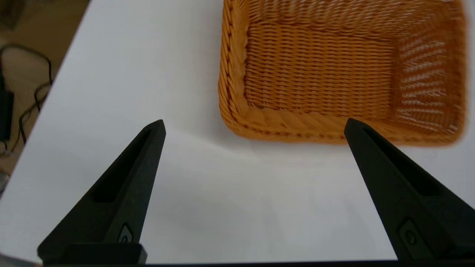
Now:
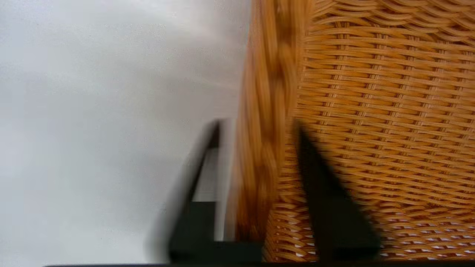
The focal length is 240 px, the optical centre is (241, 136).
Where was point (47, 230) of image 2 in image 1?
[129, 129]
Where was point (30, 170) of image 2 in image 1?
[127, 96]
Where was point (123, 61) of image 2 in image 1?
[174, 47]
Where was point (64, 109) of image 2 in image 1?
[147, 67]
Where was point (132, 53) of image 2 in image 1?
[178, 44]
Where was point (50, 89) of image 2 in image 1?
[142, 58]
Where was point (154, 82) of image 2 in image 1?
[187, 56]
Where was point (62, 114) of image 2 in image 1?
[146, 69]
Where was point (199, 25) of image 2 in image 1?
[206, 33]
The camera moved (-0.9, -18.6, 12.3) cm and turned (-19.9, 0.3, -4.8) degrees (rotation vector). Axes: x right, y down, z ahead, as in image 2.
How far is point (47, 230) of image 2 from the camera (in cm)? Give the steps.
Match in image 1: (129, 129)
Lens distortion: small
With the camera's turn undone = (129, 129) rotated by (19.9, -0.3, 4.8) degrees = (123, 30)
Shift in y = 30 − 230 = -200 px
Pixels from centre = 30 − 136 = -106 px
Depth = (focal length × move down − pixels from centre × move ahead) ÷ shift = (240 × (-18.6) − (-106) × 12.3) ÷ (-200) = (-4464 − (-1303.8)) ÷ (-200) = -3160.2 ÷ (-200) = 15.8 cm
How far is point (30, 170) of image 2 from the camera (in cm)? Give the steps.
Match in image 1: (127, 96)
Lens distortion: small
With the camera's turn undone = (127, 96) rotated by (19.9, -0.3, 4.8) degrees = (117, -11)
Shift in y = -11 − 170 = -181 px
Pixels from centre = -11 − 136 = -147 px
Depth = (focal length × move down − pixels from centre × move ahead) ÷ shift = (240 × (-18.6) − (-147) × 12.3) ÷ (-181) = (-4464 − (-1808.1)) ÷ (-181) = -2655.9 ÷ (-181) = 14.7 cm
